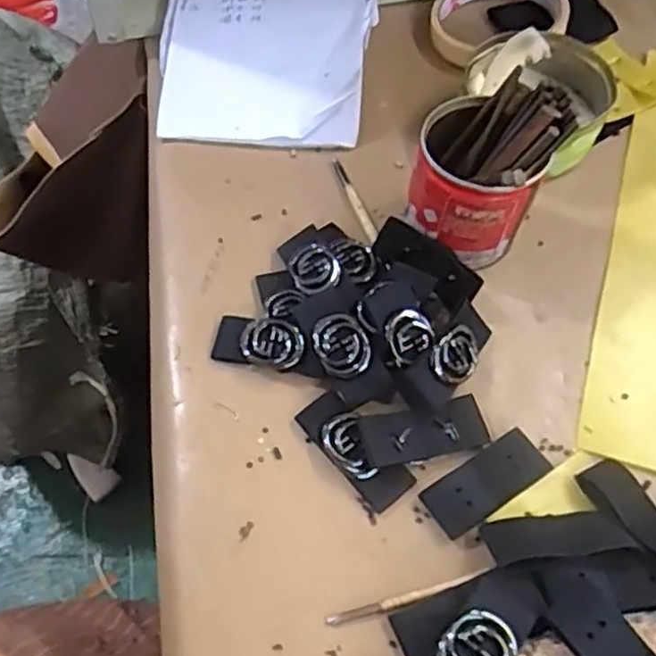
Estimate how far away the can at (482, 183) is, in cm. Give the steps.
Opposite edges: (560, 87), (461, 262)
Actual size ≈ 10.6 cm
Apparent size = √((560 − 461)² + (262 − 87)²) = 201 px
Focal length ≈ 710 px
Distance = focal length × actual size ÷ apparent size = 710 × 10.6 ÷ 201 = 37.4 cm
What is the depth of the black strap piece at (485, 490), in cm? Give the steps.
Opposite edges: (434, 520), (537, 449)
Actual size ≈ 5.9 cm
Apparent size = √((537 − 434)² + (520 − 449)²) = 125 px
Distance = focal length × actual size ÷ apparent size = 710 × 5.9 ÷ 125 = 33.5 cm
